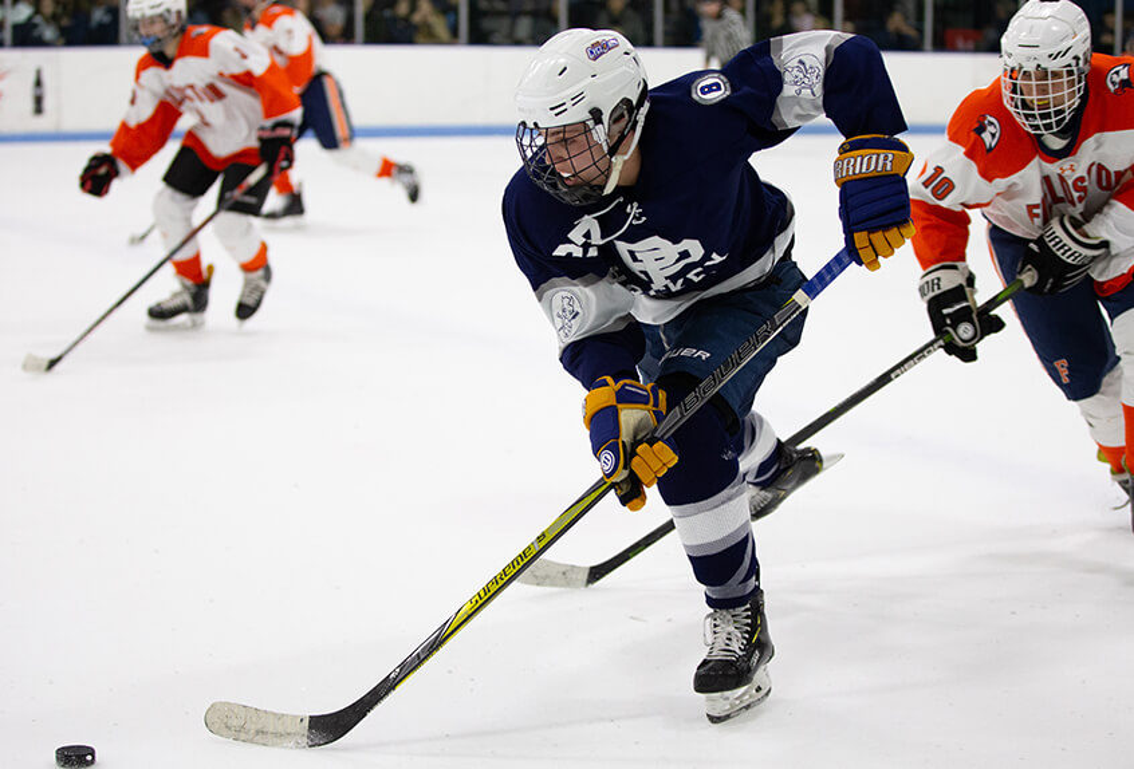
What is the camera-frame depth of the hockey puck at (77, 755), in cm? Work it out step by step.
Opposite edges: (54, 756), (95, 756)
Physical size parallel to the image plane ~ 5.5 cm
Size in the image = 95 - 54 = 41 px
Focal length ~ 2510 px
Depth = focal length * physical size / size in the image = 2510 * 5.5 / 41 = 336.7 cm
